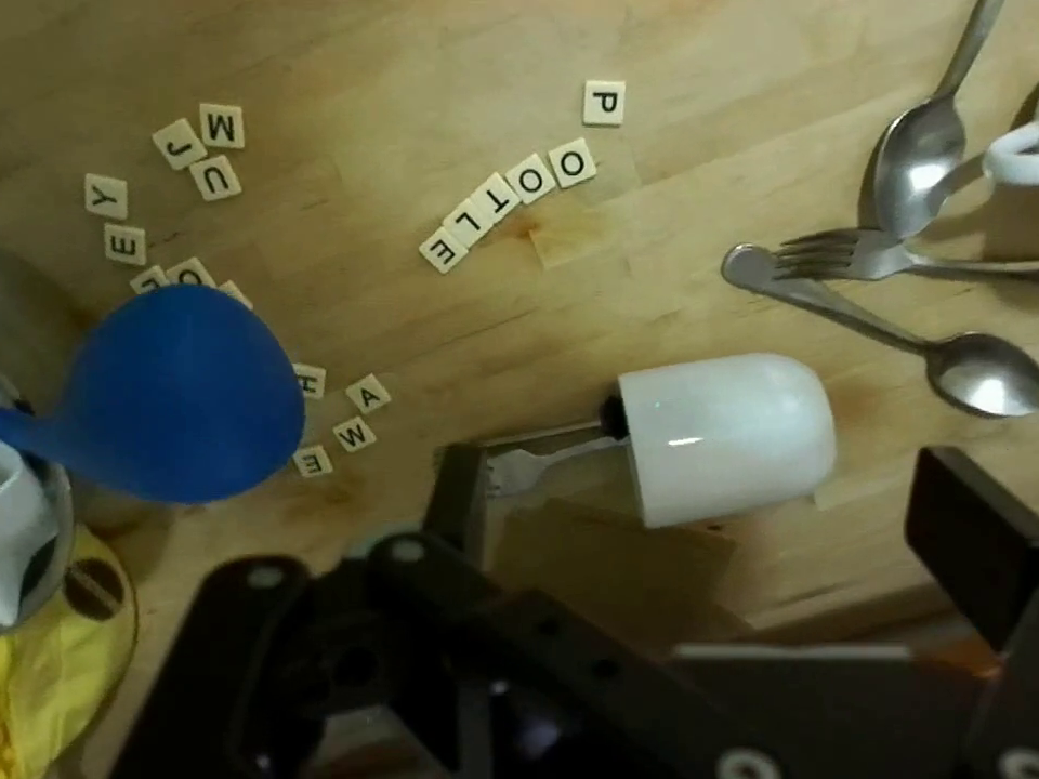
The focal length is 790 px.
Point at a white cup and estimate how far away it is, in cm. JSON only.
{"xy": [734, 445], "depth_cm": 38.1}
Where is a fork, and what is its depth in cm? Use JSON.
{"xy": [864, 255], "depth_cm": 40.3}
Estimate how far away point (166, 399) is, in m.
0.258
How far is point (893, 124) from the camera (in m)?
0.368
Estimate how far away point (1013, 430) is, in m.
0.461
